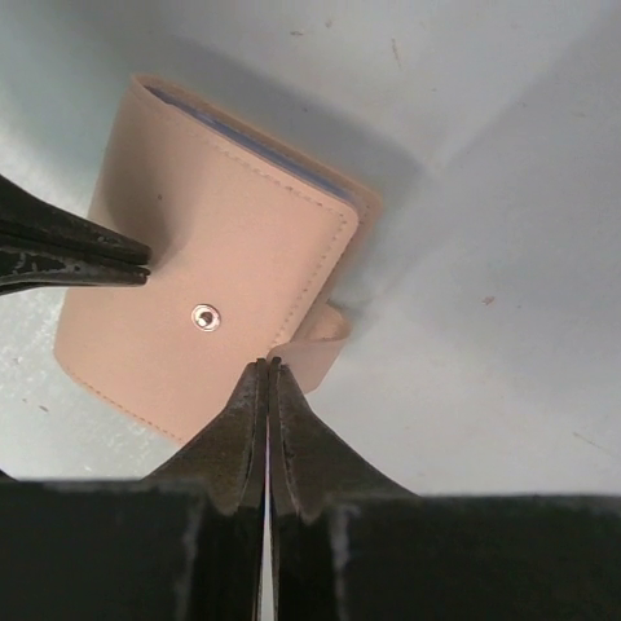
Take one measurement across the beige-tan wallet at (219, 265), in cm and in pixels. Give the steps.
Actual span ≈ 10.4 cm
Opposite edges: (172, 437), (258, 130)
Span in pixels = √((258 − 172)² + (437 − 130)²) = 319 px
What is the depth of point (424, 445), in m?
0.20
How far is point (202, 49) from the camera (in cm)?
15.3
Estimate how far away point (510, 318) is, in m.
0.17
